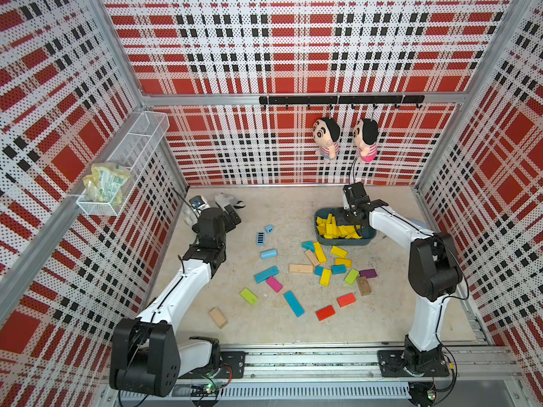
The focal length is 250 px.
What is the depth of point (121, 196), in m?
0.676
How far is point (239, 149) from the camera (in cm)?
112.1
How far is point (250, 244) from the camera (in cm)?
102.6
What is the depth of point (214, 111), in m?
0.970
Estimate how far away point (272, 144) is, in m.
1.107
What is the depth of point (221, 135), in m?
1.063
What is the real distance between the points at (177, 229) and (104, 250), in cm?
35.1
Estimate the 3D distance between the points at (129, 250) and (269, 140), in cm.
68.4
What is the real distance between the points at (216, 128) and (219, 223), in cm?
55.3
